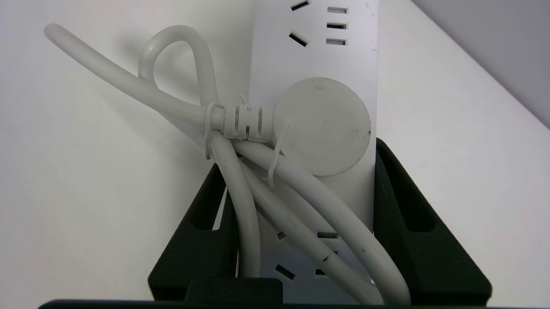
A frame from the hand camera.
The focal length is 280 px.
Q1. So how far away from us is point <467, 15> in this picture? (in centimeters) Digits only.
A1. 18.7

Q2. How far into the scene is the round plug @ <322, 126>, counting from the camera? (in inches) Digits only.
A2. 3.8

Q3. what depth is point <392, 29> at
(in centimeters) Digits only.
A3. 20.0

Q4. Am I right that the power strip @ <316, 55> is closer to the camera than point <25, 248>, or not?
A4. yes

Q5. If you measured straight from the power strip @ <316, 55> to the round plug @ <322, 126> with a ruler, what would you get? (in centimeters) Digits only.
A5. 3.4

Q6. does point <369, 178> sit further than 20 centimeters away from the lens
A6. no

